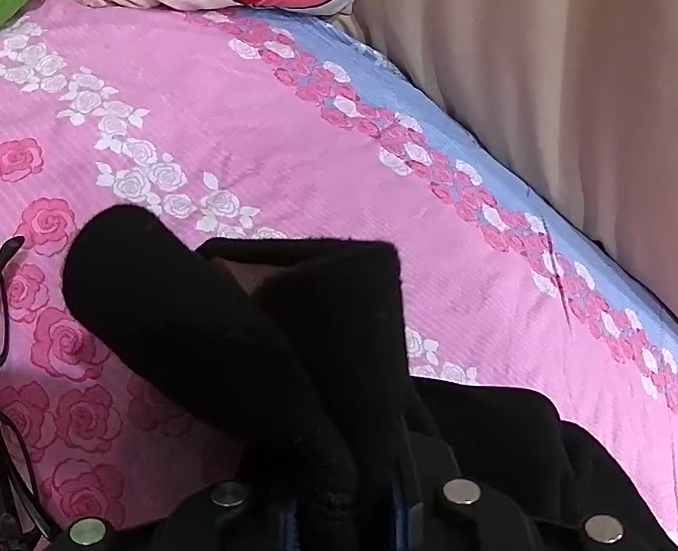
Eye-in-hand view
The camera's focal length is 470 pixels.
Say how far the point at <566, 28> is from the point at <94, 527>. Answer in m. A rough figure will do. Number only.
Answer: 0.57
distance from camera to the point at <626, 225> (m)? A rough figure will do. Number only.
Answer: 0.53
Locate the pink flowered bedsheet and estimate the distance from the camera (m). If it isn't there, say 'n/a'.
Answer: <211, 144>, 0.32 meters
